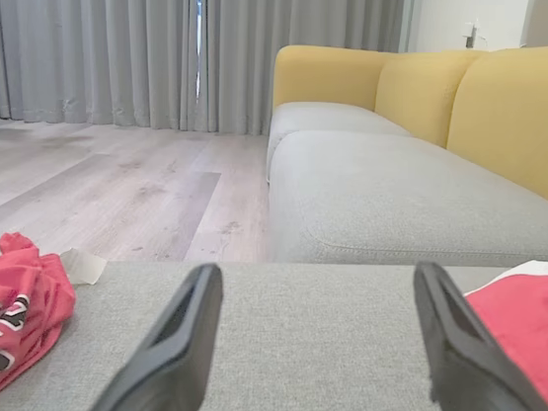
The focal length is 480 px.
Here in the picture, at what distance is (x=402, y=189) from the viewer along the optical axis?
86.8 centimetres

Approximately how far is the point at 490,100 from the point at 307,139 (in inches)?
21.82

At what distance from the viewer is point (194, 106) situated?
12.413 feet

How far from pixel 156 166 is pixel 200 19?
1581 millimetres

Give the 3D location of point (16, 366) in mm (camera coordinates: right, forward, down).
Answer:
(-157, 298, 98)

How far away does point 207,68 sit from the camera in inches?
146.10

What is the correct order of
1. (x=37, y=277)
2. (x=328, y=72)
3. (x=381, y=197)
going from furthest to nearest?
(x=328, y=72)
(x=381, y=197)
(x=37, y=277)

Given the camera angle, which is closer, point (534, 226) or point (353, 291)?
point (353, 291)

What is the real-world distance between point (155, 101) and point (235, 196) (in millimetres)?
1931

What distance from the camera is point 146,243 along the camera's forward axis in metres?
1.547

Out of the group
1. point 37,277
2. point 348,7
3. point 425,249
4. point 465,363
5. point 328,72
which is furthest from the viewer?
point 348,7

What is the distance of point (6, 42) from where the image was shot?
11.932 feet

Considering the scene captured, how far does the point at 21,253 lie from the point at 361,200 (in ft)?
1.867

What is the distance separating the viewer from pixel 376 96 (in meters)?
2.851

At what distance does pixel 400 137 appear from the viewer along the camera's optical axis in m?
1.561

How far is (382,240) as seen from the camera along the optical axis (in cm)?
68.7

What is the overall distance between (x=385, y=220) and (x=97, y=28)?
3.483m

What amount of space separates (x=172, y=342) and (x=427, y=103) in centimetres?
198.6

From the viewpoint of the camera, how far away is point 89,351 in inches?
12.94

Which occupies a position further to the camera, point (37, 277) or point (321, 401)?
point (37, 277)

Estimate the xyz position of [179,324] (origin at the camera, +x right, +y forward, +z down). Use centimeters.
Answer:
(-1.7, 8.9, 2.2)

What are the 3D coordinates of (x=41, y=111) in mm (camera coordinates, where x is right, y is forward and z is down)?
(-1707, 3758, -693)

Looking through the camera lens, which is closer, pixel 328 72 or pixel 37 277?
pixel 37 277
